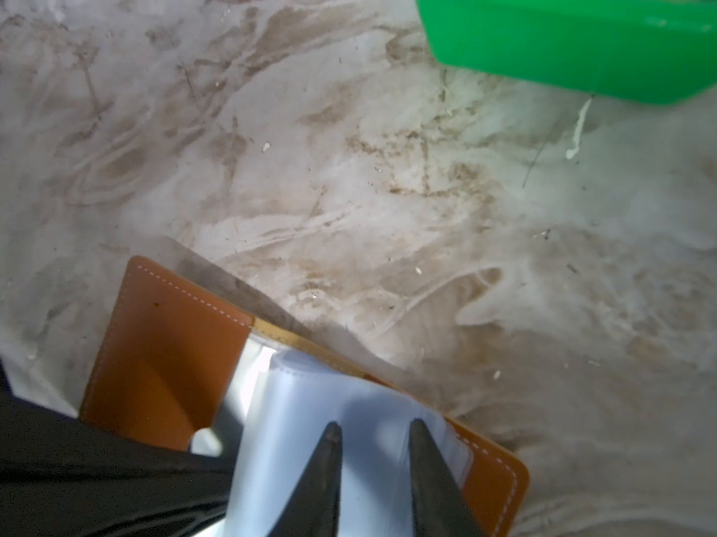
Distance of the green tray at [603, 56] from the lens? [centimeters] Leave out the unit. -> 7.1
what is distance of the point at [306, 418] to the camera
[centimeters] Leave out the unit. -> 9.7
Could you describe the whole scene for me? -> A marbled grey and brown surface fills most of the view, with small specks scattered over it. Part of a bright green plastic object shows at the top right. At the lower left, dark gripper parts are over a brown item with stitched edges and some pale white material.
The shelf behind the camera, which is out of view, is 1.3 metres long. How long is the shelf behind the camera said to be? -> 1.3 metres
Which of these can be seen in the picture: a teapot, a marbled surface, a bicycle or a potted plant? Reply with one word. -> Surface
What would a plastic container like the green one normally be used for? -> It is normally used for holding or storing small items.
